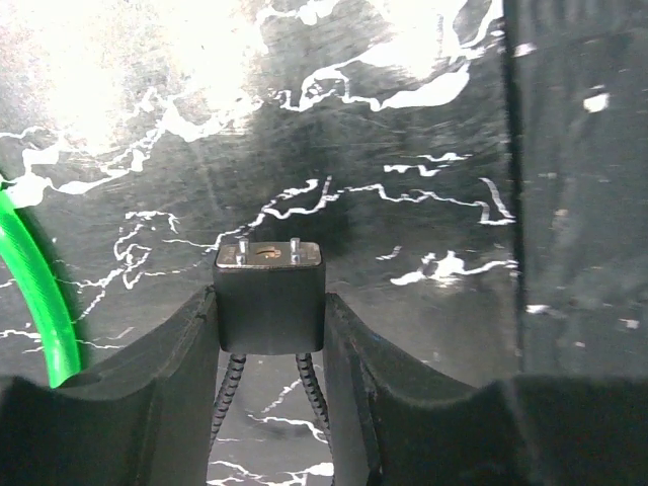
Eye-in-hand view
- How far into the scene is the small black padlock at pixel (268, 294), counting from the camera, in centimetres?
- about 12.8 cm
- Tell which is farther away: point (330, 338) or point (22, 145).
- point (22, 145)
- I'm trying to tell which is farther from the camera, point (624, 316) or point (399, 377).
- point (624, 316)
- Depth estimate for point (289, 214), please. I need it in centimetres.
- about 16.1 cm
